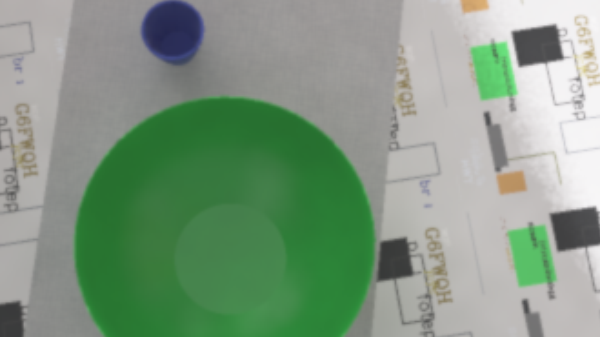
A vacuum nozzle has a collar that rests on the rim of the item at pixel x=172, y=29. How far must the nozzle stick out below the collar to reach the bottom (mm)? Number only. 40
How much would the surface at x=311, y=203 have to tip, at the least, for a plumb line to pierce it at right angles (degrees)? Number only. 39
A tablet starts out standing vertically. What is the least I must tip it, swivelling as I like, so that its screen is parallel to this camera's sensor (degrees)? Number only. 77
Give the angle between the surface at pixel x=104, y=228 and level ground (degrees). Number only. 58
